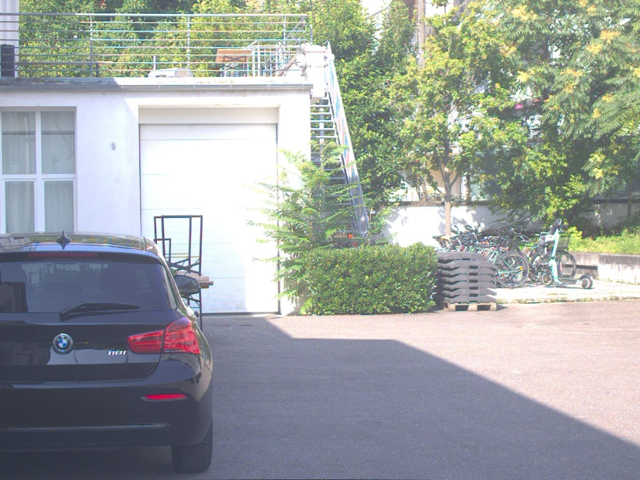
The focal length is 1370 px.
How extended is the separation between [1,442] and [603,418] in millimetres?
5004

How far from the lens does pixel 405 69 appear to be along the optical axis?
3585cm

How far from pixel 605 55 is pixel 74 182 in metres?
12.4

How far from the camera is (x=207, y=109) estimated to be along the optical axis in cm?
2410

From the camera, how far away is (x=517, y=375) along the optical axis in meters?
13.3

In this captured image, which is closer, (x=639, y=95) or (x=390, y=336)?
(x=390, y=336)

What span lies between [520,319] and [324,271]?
10.7ft

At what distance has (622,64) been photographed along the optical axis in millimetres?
29813

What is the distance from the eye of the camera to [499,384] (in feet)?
41.4

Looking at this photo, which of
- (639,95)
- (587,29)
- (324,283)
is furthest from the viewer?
(587,29)

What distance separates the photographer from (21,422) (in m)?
7.22

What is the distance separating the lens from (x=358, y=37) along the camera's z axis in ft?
115

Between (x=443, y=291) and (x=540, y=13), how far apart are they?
10.1 m

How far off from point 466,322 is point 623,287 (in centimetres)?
736

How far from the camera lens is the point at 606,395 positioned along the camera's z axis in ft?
38.9

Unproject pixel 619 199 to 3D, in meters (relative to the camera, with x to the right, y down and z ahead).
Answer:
(7.10, -0.96, 32.57)

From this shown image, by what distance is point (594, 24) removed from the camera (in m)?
30.9

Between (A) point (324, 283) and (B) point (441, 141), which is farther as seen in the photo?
(B) point (441, 141)

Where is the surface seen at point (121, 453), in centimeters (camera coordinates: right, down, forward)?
(-110, 118, 759)

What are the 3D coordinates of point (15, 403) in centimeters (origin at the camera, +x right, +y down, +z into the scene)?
(-159, 84, 714)

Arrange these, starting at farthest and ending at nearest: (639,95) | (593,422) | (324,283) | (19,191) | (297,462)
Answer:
(639,95)
(19,191)
(324,283)
(593,422)
(297,462)

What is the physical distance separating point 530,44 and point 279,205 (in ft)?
31.2
